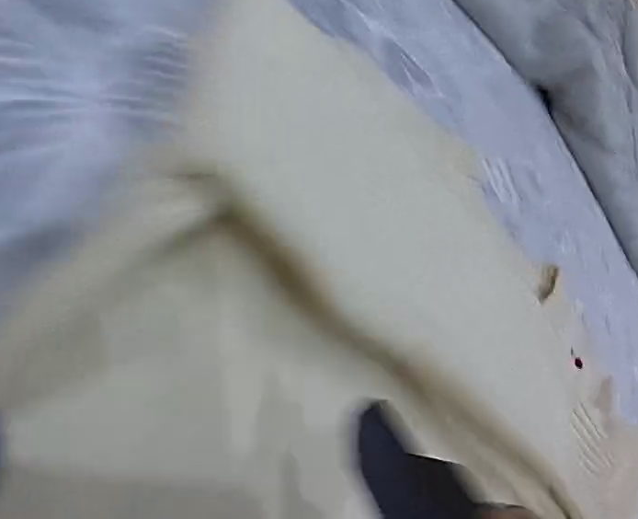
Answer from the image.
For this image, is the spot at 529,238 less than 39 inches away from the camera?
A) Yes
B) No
A
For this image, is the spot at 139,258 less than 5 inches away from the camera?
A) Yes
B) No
B
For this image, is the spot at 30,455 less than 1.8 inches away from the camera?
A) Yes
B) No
B
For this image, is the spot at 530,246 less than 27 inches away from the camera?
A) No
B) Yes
B
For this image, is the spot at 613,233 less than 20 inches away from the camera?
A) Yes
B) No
B
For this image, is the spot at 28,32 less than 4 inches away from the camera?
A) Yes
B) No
B
